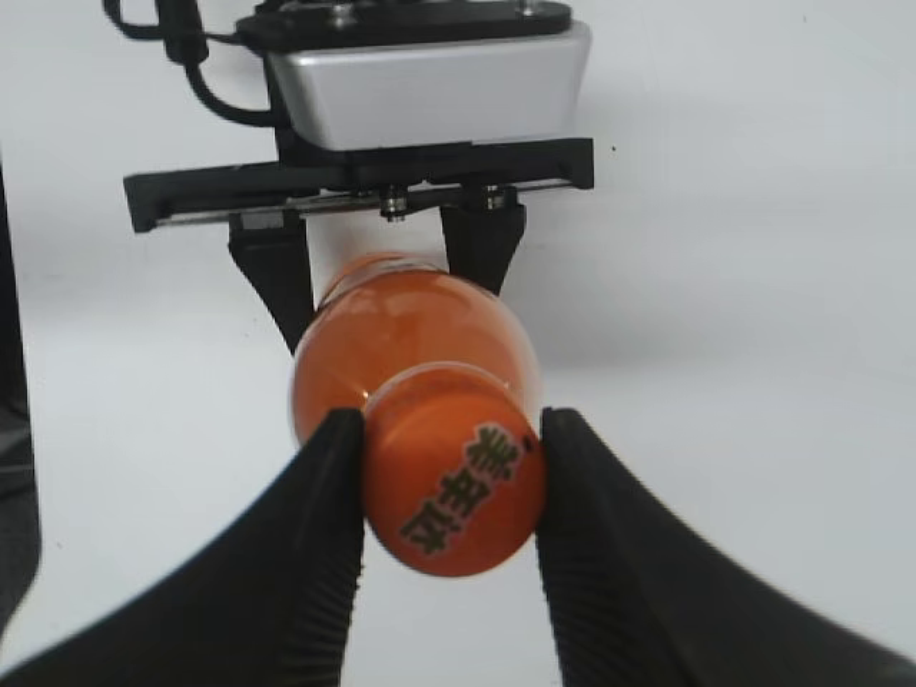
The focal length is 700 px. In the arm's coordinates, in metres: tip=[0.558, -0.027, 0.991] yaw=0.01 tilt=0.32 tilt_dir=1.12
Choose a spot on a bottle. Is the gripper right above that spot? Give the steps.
Bottle: pixel (408, 344)
Where the gripper would land: (454, 466)
Offset right in the picture ≈ -0.005 m
Offset up in the picture ≈ 0.018 m
Picture right, in the arm's axes = (cos(yaw), sin(yaw)) = (cos(0.01), sin(0.01)) = (1.000, 0.010)
Picture up, in the arm's axes = (-sin(yaw), cos(yaw)) = (-0.010, 1.000)
Move = offset right · picture right + offset up · picture up = -0.005 · (1.000, 0.010) + 0.018 · (-0.010, 1.000) = (-0.005, 0.018) m
Target = tip + move = (0.558, -0.027) + (-0.005, 0.018) = (0.553, -0.009) m
Distance to move = √((-0.005)² + 0.018²) = 0.019 m
Lined up (within 0.02 m)? 0.019 < 0.02, so yes
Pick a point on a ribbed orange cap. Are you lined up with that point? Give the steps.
Ribbed orange cap: pixel (452, 461)
Where the gripper would land: (454, 466)
Offset right in the picture ≈ -0.003 m
Offset up in the picture ≈ 0.008 m
Picture right, in the arm's axes = (cos(yaw), sin(yaw)) = (cos(0.01), sin(0.01)) = (1.000, 0.010)
Picture up, in the arm's axes = (-sin(yaw), cos(yaw)) = (-0.010, 1.000)
Move = offset right · picture right + offset up · picture up = -0.003 · (1.000, 0.010) + 0.008 · (-0.010, 1.000) = (-0.003, 0.008) m
Target = tip + move = (0.558, -0.027) + (-0.003, 0.008) = (0.555, -0.019) m
Distance to move = √((-0.003)² + 0.008²) = 0.009 m
Lined up (within 0.02 m)? 0.009 < 0.02, so yes
